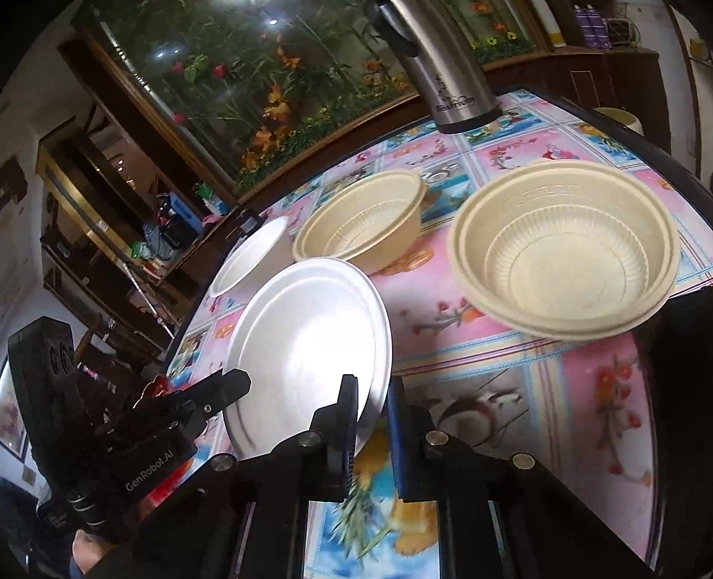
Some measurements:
The z-distance from the camera to the spot at pixel (x=183, y=215) is 1590 millimeters.
Looking at the spot at pixel (x=438, y=437) and the spot at pixel (x=430, y=129), the one further back is the spot at pixel (x=430, y=129).
The nearer to the camera, of the spot at pixel (x=449, y=325) and the spot at pixel (x=385, y=75), is the spot at pixel (x=449, y=325).
The z-distance from the camera to the spot at pixel (x=254, y=440) is 152 millimeters.
